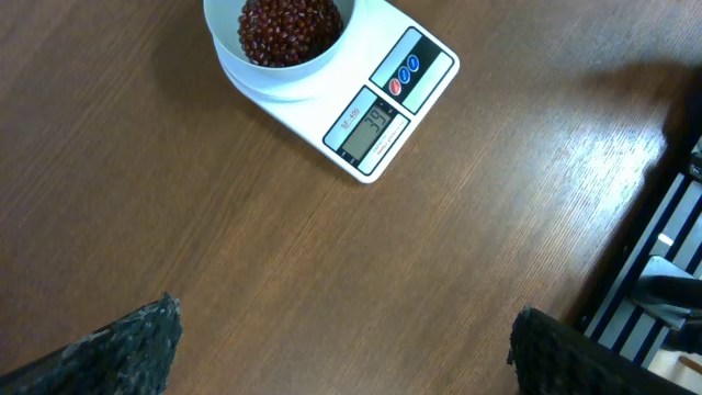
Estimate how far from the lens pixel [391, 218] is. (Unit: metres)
The depth is 0.342 metres.
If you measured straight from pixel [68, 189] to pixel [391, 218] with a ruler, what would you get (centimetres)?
They're about 32.2 centimetres apart.
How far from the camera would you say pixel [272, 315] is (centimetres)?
Roughly 33.4 centimetres from the viewpoint.
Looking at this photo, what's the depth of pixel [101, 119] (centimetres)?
That's 35.9 centimetres.
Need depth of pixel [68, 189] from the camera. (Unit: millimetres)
352 millimetres or so.
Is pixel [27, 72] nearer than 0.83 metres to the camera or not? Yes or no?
Yes.
